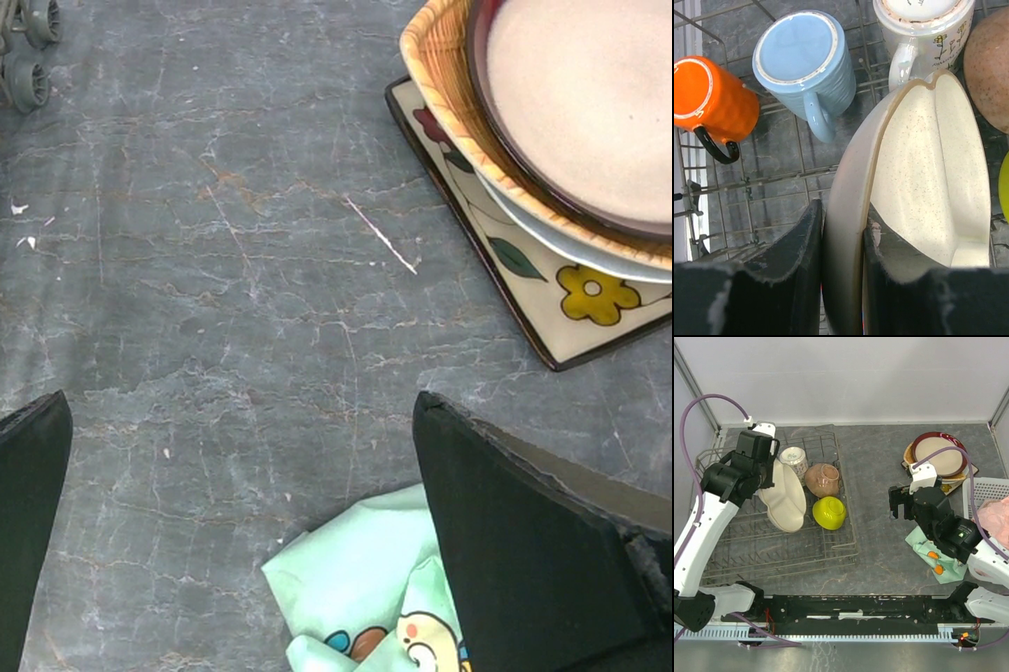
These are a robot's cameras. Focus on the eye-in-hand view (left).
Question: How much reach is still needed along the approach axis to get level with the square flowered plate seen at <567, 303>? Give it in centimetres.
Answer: Approximately 16 cm

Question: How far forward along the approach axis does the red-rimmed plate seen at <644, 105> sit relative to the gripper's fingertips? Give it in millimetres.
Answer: Approximately 227 mm

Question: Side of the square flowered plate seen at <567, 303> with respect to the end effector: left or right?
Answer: Right

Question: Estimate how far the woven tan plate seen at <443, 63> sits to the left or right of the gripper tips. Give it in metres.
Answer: Right 0.11 m

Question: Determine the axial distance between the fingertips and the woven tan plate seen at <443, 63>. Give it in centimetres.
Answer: Approximately 23 cm

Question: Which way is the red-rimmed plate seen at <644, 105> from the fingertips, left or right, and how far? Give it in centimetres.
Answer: Right 22 cm

